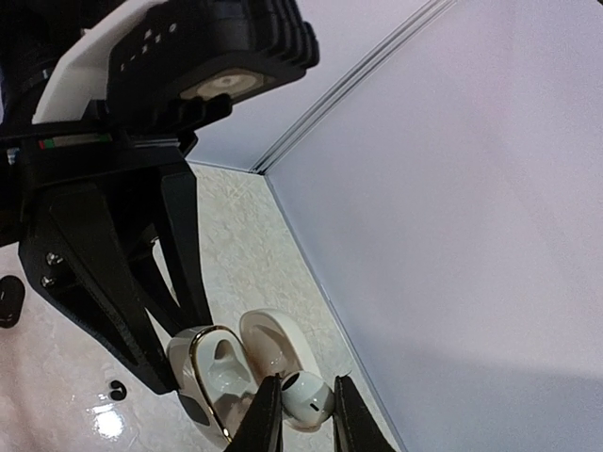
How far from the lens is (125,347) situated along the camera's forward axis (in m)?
0.100

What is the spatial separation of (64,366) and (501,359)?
0.727m

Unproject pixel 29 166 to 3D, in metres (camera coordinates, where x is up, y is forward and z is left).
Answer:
(0.018, 0.072, 0.083)

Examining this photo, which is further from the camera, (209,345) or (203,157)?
(203,157)

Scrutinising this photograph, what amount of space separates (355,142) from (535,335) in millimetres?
579

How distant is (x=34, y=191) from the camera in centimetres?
7.4

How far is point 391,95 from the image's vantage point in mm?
680

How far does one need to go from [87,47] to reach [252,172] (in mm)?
835

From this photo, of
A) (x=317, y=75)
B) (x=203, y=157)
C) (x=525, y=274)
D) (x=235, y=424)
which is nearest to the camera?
(x=235, y=424)

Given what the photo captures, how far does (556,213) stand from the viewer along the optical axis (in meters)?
0.471

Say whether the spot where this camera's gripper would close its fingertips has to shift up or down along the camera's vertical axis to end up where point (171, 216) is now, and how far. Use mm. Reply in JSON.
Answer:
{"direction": "up", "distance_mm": 56}

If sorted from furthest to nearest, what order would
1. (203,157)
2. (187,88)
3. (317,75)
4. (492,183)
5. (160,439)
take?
(203,157), (317,75), (492,183), (160,439), (187,88)

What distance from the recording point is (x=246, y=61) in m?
0.062

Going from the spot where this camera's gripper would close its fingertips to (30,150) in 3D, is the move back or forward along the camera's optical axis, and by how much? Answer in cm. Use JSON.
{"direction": "back", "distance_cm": 1.9}

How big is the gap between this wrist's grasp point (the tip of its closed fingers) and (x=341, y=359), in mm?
610

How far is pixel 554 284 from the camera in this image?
1.533 ft

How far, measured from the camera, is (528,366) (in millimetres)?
483

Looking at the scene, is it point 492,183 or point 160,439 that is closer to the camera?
point 160,439

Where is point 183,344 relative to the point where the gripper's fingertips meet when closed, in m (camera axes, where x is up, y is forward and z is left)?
(0.014, 0.002, 0.040)

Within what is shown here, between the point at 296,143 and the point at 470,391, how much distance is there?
0.736 m

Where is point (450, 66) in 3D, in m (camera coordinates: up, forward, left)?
(0.345, 0.593, -0.323)

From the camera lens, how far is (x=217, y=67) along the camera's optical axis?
6.1 cm

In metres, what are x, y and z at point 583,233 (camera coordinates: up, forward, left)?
(-0.016, 0.436, -0.520)

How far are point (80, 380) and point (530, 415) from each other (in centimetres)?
78.2

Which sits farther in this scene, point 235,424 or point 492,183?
point 492,183

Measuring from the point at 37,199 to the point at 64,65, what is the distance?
4.2 centimetres

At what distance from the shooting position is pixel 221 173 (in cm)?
73.4
